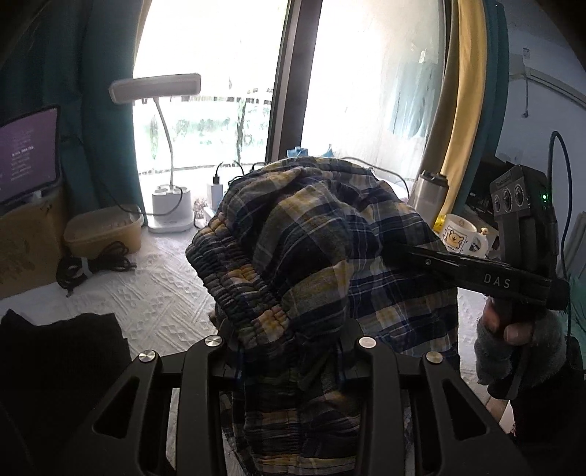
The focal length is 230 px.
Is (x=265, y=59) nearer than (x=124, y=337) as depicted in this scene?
No

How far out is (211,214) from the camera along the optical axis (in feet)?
1.526

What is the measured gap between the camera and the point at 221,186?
472 millimetres

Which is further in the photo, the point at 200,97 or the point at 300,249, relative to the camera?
the point at 200,97

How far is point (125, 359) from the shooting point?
0.558 ft

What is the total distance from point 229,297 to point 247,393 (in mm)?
46

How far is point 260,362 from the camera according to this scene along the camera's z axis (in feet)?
0.279

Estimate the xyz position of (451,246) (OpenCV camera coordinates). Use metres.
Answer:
(0.402, 0.014, 0.453)

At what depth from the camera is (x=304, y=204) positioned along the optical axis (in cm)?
10.2

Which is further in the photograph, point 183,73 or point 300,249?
point 183,73

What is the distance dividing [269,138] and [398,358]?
60.2 cm

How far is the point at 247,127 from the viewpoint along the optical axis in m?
0.534

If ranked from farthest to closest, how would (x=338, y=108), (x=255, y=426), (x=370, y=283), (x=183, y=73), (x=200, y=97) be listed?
1. (x=338, y=108)
2. (x=200, y=97)
3. (x=183, y=73)
4. (x=370, y=283)
5. (x=255, y=426)

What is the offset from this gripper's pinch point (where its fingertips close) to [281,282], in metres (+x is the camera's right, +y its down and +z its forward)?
(-0.003, -0.017, -0.037)

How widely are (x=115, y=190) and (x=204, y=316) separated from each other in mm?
327

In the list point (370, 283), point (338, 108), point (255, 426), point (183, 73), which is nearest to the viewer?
point (255, 426)

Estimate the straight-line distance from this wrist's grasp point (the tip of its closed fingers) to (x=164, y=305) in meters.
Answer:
0.219

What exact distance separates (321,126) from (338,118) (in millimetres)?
74

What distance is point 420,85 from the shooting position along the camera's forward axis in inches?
25.84

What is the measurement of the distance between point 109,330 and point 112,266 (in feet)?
0.467

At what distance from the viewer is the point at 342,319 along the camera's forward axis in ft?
0.281

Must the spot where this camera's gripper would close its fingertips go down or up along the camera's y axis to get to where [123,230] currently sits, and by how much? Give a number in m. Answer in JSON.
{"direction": "up", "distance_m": 0.051}

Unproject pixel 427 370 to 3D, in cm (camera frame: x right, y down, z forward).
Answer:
(4.7, 4.4, 5.7)

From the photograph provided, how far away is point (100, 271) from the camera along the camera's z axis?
0.278m

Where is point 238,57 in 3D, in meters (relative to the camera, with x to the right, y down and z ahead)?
(-0.124, -0.451, 0.410)

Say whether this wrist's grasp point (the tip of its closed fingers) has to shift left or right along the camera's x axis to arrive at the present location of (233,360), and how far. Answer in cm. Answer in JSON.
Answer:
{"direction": "left", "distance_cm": 2.2}

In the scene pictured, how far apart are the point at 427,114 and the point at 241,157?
79.6cm
